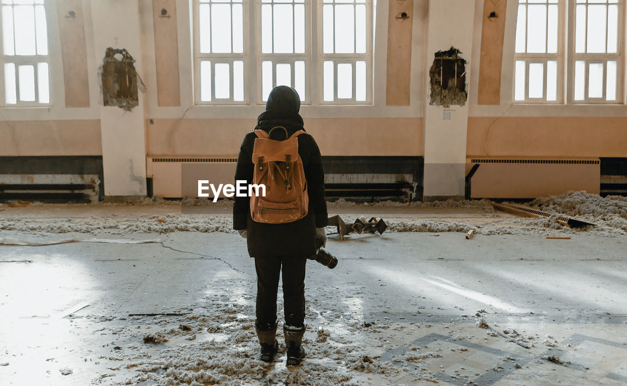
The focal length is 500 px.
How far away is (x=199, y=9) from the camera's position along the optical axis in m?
10.2

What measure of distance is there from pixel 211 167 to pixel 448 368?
26.8ft

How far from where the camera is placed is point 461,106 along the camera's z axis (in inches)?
399

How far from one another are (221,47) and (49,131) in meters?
3.89

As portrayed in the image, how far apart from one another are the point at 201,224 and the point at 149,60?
4.43 m

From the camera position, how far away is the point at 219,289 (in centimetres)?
396

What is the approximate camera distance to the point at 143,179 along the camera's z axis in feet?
32.9

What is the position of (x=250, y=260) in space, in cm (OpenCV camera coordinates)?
(-62, 67, 498)

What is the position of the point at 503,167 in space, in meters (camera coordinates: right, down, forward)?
(3.82, -0.52, 10.32)

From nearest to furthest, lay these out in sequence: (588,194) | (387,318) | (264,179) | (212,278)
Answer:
(264,179)
(387,318)
(212,278)
(588,194)

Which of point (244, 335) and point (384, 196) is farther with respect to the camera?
point (384, 196)

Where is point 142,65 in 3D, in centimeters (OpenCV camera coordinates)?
(-340, -254, 986)

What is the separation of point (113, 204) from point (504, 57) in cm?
833

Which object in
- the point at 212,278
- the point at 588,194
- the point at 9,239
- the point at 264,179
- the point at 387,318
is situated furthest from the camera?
the point at 588,194

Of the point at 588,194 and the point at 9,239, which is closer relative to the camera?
the point at 9,239

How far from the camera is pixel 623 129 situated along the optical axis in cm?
1035

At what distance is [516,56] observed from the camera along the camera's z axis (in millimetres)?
10548

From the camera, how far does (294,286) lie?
265 cm

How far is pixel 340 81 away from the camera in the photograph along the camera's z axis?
10480mm

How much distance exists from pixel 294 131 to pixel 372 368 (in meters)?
1.27

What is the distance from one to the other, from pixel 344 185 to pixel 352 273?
5873mm

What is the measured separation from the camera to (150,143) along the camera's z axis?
10.2m

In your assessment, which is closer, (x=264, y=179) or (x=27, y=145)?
(x=264, y=179)
